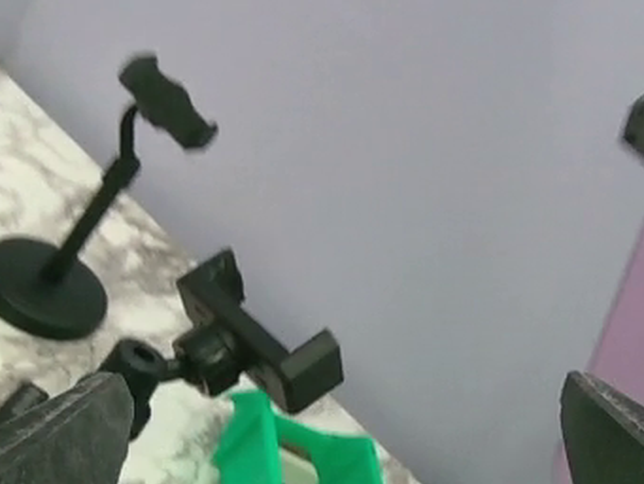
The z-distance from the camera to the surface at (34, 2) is 0.912 m.
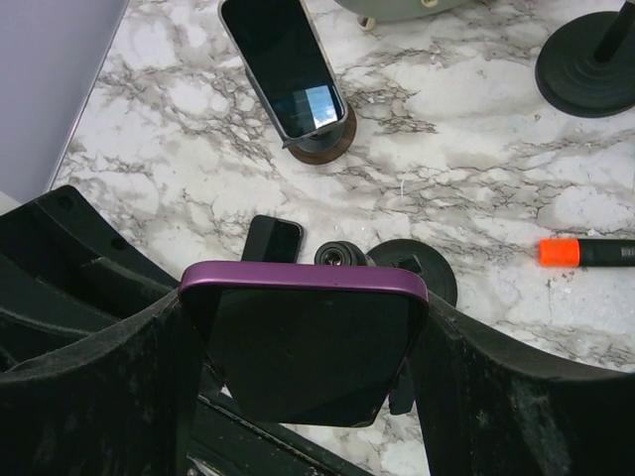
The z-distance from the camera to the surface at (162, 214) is 0.543 m.
